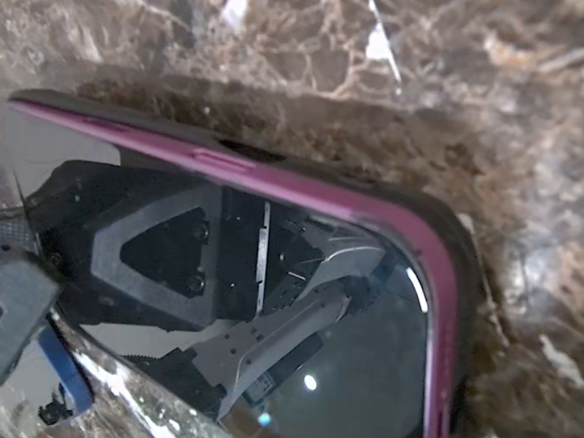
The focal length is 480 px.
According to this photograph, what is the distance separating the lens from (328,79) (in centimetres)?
9.3

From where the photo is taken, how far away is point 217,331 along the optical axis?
122mm

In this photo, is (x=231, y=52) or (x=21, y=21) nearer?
(x=231, y=52)

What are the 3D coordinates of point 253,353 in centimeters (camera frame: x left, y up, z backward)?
(0.7, -2.8, -11.4)

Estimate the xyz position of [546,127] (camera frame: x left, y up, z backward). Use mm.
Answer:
(-38, 13, -65)

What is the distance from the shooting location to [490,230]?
77 mm

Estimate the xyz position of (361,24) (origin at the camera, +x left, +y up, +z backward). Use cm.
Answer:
(-1.3, 3.2, -8.4)

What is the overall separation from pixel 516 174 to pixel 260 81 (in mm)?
57

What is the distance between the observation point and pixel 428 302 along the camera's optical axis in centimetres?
7.4

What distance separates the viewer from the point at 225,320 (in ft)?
0.388

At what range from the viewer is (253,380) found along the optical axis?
118mm

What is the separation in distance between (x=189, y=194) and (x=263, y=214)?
0.023 metres

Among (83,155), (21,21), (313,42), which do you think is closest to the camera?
(313,42)

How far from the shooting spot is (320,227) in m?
0.086

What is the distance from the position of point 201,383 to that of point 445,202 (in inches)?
3.36

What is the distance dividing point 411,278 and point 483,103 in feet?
0.093

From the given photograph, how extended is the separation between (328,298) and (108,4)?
93 millimetres

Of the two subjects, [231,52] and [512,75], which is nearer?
[512,75]

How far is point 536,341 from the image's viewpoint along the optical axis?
0.253 feet

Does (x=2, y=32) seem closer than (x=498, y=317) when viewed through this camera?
No

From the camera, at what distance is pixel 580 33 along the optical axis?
0.058 meters

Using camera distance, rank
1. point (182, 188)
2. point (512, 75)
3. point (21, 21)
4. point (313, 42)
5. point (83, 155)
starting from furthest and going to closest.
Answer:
1. point (21, 21)
2. point (83, 155)
3. point (182, 188)
4. point (313, 42)
5. point (512, 75)
